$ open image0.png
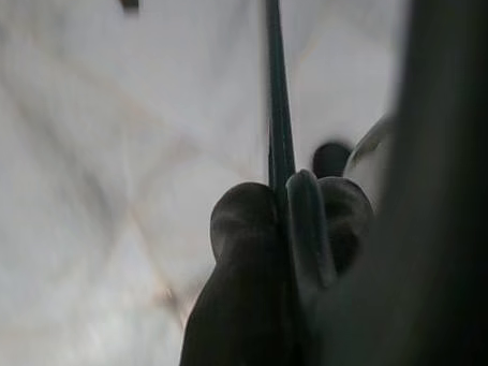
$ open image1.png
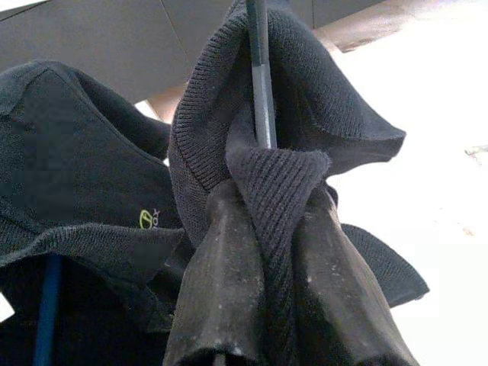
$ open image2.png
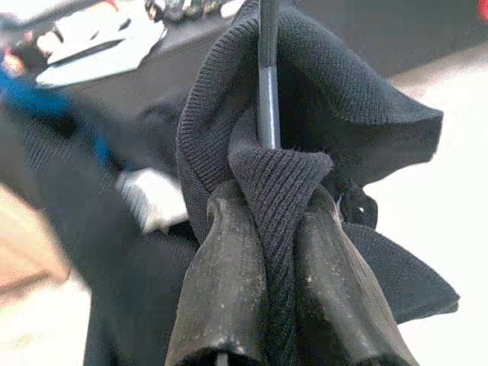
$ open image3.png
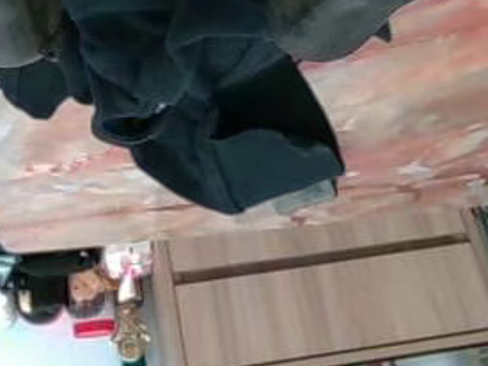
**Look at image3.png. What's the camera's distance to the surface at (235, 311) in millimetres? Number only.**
1192

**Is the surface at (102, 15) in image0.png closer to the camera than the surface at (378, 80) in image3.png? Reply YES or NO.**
NO

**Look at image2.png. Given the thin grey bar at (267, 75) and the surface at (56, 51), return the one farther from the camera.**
surface at (56, 51)

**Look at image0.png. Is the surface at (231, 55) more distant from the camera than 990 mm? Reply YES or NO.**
NO

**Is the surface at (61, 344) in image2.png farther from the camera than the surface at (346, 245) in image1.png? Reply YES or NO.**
YES

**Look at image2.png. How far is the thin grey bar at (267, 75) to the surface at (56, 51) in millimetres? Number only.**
977

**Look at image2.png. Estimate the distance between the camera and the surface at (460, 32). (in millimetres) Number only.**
914

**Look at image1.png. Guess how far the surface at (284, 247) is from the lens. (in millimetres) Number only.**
62

